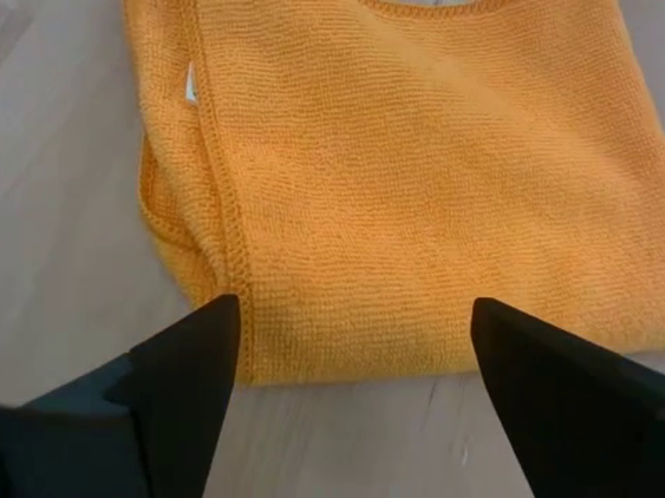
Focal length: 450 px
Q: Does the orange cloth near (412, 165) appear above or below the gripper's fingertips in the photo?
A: above
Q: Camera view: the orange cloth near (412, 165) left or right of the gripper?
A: right
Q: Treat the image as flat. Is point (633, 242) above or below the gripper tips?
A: above
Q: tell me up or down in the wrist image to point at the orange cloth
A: up
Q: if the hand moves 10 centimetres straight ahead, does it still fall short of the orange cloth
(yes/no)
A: no
